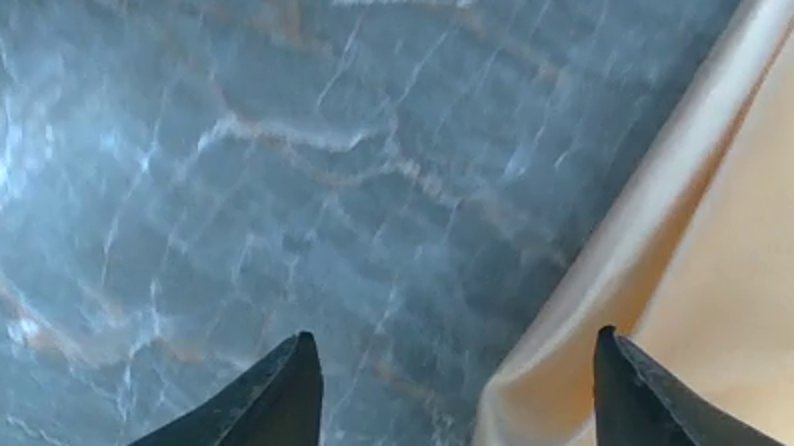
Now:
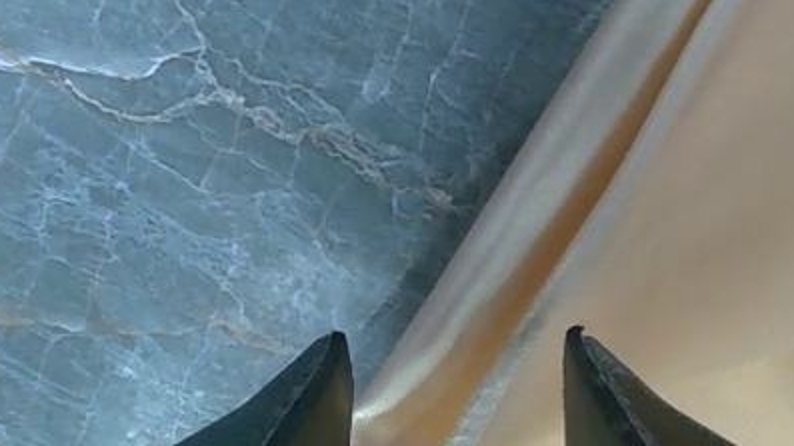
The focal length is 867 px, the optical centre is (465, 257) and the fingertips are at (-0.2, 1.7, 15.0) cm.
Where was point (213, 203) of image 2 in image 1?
[381, 254]
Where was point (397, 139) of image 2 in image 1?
[528, 208]
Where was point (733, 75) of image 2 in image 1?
[767, 170]
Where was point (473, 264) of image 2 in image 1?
[566, 304]
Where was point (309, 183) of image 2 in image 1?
[458, 241]
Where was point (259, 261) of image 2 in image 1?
[410, 306]
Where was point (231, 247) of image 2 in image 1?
[389, 293]
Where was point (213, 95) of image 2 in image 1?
[394, 166]
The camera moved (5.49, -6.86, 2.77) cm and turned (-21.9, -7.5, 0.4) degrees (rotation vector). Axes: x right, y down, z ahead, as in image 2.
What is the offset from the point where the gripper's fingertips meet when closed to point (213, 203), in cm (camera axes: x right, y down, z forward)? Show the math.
Match in image 1: (381, 254)
Lens distortion: small
With the camera's turn undone = (381, 254) rotated by (21.9, 7.5, -0.4) degrees = (493, -94)
Shift in y = -94 - 203 = -297 px
Pixels from centre = -94 - 257 = -351 px
Depth = (focal length * move down - pixels from centre * move ahead) / shift = (867 * (-6.86) - (-351) * 2.77) / (-297) = (-5947.62 - (-972.27)) / (-297) = -4975.35 / (-297) = 16.8 cm
Right of the camera = (x - centre x) * depth / focal length = (213 - 465) * 16.8 / 867 = -4.9 cm
Down from the camera = (y - centre y) * depth / focal length = (203 - 257) * 16.8 / 867 = -1.0 cm
From the fingertips = (right, down, depth) - fingertips = (-4.9, -1.0, 16.8) - (-0.2, 1.7, 15.0) = (-4.7, -2.7, 1.8) cm
Between the fingers? no
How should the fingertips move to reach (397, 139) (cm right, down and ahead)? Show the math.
Match in image 1: (528, 208)
Lens distortion: small
With the camera's turn undone = (528, 208) rotated by (21.9, 7.5, -0.4) degrees = (656, -156)
Shift in y = -156 - 139 = -295 px
Pixels from centre = -156 - 257 = -413 px
Depth = (focal length * move down - pixels from centre * move ahead) / shift = (867 * (-6.86) - (-413) * 2.77) / (-295) = (-5947.62 - (-1144.01)) / (-295) = -4803.61 / (-295) = 16.3 cm
Right of the camera = (x - centre x) * depth / focal length = (397 - 465) * 16.3 / 867 = -1.3 cm
Down from the camera = (y - centre y) * depth / focal length = (139 - 257) * 16.3 / 867 = -2.2 cm
From the fingertips = (right, down, depth) - fingertips = (-1.3, -2.2, 16.3) - (-0.2, 1.7, 15.0) = (-1.1, -3.9, 1.3) cm
Between the fingers? no
